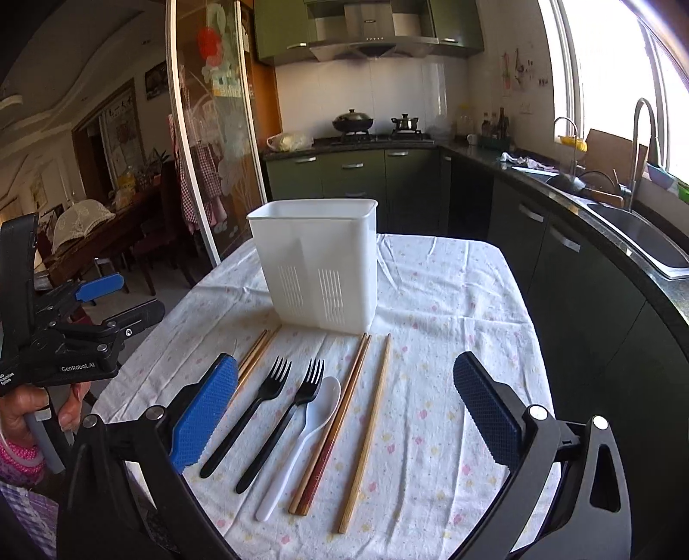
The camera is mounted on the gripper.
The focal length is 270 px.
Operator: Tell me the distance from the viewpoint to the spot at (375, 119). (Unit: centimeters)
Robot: 197.8 cm
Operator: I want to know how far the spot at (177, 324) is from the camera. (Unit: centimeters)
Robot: 38.6 cm
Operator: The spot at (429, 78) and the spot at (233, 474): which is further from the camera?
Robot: the spot at (429, 78)
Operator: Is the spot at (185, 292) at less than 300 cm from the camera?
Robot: yes
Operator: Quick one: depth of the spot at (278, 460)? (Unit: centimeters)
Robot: 20.6 cm
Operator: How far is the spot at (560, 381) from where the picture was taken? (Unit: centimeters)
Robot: 49.3 cm
